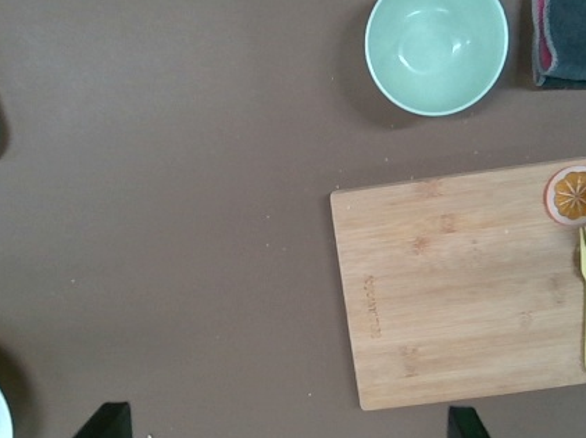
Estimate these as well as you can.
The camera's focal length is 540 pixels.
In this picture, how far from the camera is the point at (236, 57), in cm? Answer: 51.2 centimetres.
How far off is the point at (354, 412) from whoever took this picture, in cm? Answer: 57.9 centimetres.
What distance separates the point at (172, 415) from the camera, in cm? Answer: 59.8 centimetres.
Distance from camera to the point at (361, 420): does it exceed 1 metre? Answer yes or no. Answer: No.
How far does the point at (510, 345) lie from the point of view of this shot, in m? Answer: 0.537 metres.
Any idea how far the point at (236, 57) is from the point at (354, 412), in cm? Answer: 38.9 centimetres.
